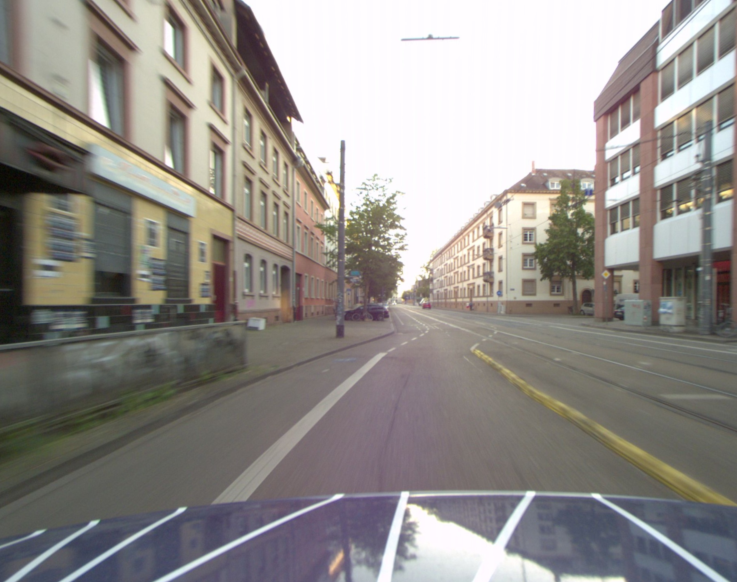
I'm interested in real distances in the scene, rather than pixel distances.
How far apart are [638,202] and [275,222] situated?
2273 centimetres

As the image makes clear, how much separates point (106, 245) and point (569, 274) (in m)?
39.8

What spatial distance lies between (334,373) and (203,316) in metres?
6.69

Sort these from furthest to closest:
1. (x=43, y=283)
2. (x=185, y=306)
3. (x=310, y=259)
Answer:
(x=310, y=259) > (x=185, y=306) > (x=43, y=283)

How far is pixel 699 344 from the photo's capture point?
13010 millimetres

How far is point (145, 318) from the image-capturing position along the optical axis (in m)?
10.4

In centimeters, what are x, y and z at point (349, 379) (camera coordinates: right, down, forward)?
(-37, 195, 816)

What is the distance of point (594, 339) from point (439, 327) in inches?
373

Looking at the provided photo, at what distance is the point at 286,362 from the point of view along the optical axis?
10.0 meters

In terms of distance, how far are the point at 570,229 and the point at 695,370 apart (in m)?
33.9

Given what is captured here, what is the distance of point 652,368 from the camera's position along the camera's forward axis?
8173 mm

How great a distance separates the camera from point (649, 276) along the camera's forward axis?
65.5 feet

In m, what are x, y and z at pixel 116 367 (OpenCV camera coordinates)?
(-3.15, 0.98, 5.04)

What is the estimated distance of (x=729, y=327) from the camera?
1351 cm

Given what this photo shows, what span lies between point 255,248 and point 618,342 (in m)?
16.5

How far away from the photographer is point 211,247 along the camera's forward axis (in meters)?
14.5

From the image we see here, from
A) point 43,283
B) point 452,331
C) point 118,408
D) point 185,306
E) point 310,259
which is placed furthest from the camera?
point 310,259

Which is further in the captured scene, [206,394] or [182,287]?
[182,287]

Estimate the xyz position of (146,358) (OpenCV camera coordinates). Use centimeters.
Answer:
(-306, 97, 553)

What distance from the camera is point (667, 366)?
8459mm

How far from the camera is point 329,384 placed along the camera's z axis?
770 centimetres

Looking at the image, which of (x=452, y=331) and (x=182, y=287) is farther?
(x=452, y=331)
